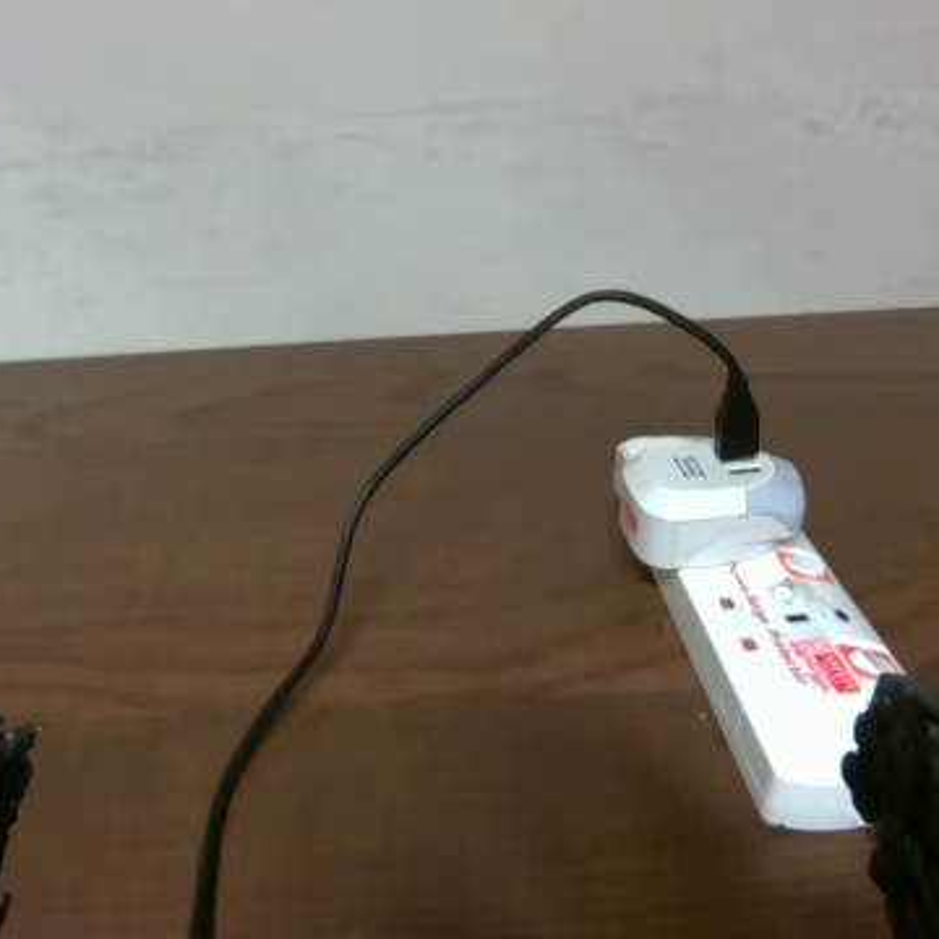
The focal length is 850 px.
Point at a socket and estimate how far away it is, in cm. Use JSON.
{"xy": [770, 650], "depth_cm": 29.9}
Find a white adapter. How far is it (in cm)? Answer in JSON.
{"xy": [692, 483], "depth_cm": 33.5}
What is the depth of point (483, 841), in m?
0.27
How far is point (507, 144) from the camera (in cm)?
55.4
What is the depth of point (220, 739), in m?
0.31
